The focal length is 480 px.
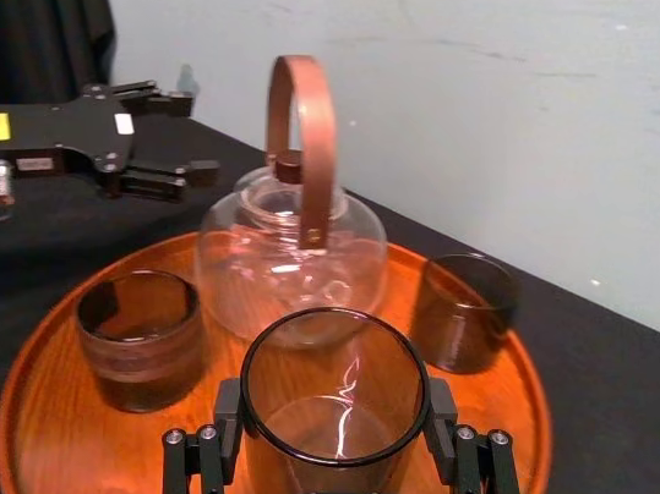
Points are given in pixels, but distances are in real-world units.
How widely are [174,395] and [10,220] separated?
31.9 cm

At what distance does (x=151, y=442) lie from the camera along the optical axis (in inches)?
10.50

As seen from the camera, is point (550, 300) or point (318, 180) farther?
point (550, 300)

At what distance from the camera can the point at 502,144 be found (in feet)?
1.455

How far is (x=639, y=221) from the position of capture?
386 millimetres

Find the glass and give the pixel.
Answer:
[334,401]

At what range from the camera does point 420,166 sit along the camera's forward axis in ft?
1.687

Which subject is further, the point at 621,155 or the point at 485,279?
the point at 621,155

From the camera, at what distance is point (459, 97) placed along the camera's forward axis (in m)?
0.458

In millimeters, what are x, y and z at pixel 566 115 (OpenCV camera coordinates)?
(193, -108, 398)

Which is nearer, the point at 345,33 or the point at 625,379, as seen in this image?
the point at 625,379

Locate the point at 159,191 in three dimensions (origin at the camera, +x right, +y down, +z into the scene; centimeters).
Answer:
(-11.2, -3.7, 31.5)

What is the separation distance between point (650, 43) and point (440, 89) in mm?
173

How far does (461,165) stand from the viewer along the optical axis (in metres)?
0.481

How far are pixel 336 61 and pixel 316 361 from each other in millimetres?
430

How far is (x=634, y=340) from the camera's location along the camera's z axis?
377mm

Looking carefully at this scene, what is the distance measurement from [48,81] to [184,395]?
0.828 metres

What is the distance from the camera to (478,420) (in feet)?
0.974
